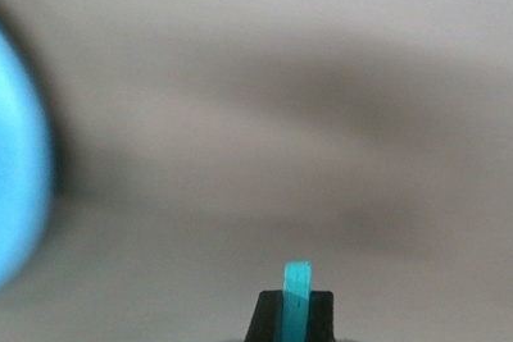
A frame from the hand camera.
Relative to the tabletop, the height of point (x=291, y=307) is 10.4 centimeters.
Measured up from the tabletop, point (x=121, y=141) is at 0.0 centimeters.
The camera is 23.2 centimeters above the tabletop.
